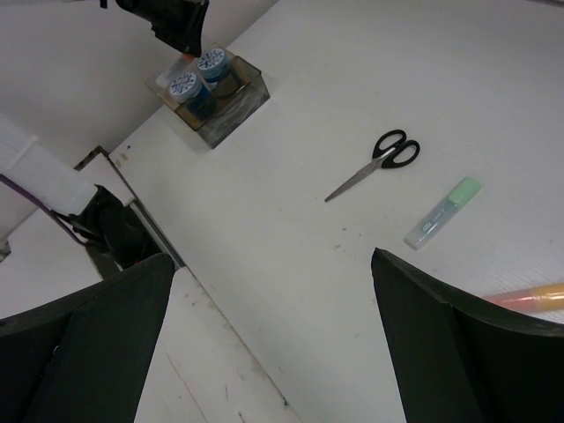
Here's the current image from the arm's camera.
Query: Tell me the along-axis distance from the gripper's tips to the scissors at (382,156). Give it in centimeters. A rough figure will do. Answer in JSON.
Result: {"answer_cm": 31}
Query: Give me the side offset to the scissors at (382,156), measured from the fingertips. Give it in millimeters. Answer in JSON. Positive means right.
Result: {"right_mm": 154}
